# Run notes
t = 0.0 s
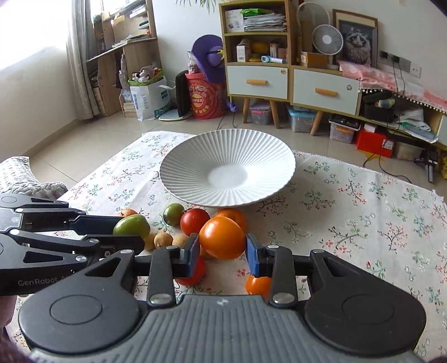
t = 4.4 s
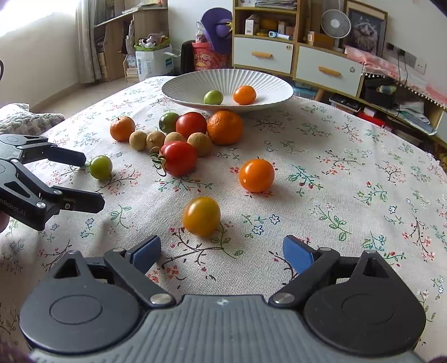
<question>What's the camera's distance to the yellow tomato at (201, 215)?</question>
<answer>0.148 m</answer>
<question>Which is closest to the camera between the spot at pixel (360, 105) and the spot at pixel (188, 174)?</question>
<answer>the spot at pixel (188, 174)</answer>
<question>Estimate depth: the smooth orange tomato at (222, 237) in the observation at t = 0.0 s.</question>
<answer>0.129 m</answer>
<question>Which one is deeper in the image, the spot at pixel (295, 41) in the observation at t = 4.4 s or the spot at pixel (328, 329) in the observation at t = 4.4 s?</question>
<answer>the spot at pixel (295, 41) in the observation at t = 4.4 s</answer>
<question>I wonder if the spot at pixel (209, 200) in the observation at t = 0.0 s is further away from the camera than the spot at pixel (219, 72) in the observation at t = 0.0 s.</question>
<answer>no</answer>
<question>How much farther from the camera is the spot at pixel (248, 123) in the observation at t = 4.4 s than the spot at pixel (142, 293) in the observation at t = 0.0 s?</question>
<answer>0.074 m</answer>
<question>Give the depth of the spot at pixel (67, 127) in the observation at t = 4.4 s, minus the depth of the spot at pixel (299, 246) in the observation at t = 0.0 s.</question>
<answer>0.080 m</answer>
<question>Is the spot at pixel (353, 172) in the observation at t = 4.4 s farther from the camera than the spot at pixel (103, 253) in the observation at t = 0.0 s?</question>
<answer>yes</answer>
